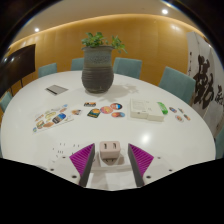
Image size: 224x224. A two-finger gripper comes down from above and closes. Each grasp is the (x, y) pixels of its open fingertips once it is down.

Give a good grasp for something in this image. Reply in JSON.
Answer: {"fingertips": [[93, 154], [125, 151]]}

